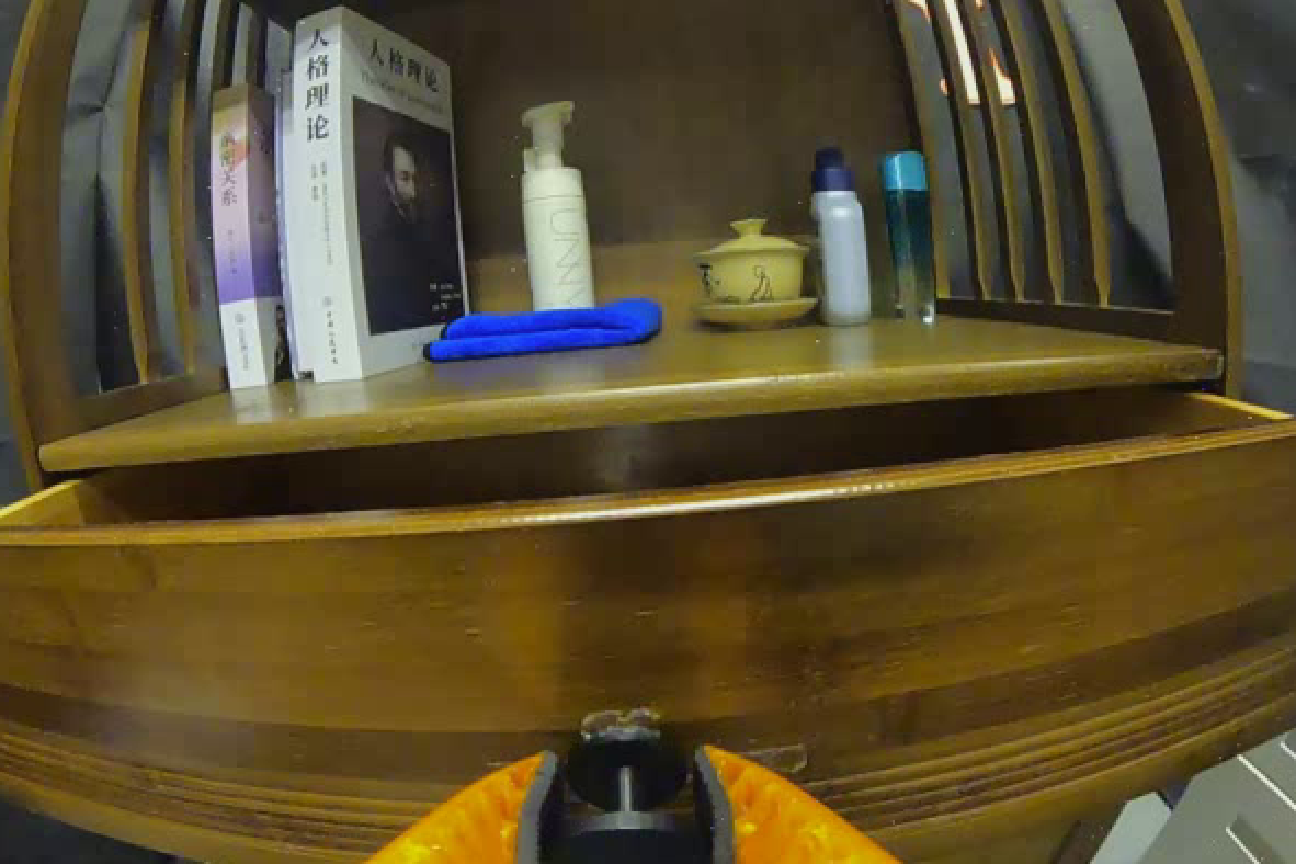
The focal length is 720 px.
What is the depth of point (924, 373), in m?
0.232
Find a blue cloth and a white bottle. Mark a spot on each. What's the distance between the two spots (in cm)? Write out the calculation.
Blue cloth: pixel (562, 327), depth ≈ 43.0 cm
White bottle: pixel (551, 189), depth ≈ 44.6 cm
Offset in the image plane ≈ 11.5 cm
Depth offset = 44.6 - 43.0 = 1.6 cm
Straight-line distance = √(offset in the image plane² + depth offset²) = √(11.5² + 1.6²) = 11.6 cm
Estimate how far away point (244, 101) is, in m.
0.366
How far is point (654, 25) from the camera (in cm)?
50.1
